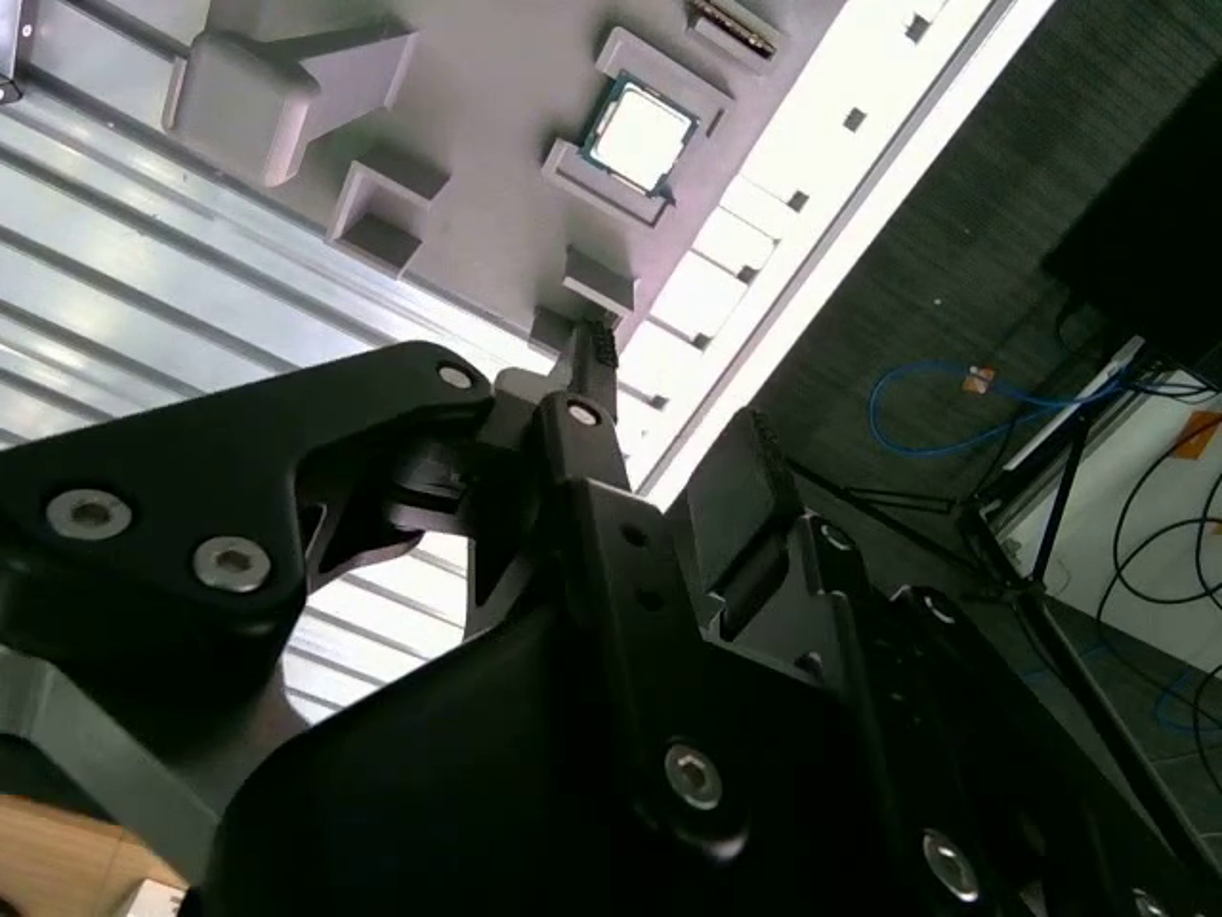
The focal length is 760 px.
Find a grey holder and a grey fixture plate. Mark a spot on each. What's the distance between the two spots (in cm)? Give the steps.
Grey holder: at (249, 104), depth ≈ 18.7 cm
Grey fixture plate: at (503, 85), depth ≈ 31.0 cm
Difference across the image ≈ 8.0 cm
Depth difference = 31.0 - 18.7 = 12.3 cm
Distance = √(difference across the image² + depth difference²) = √(8.0² + 12.3²) = 14.7 cm
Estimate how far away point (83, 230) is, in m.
0.352
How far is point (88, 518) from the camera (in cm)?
6.6
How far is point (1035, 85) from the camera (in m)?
1.064
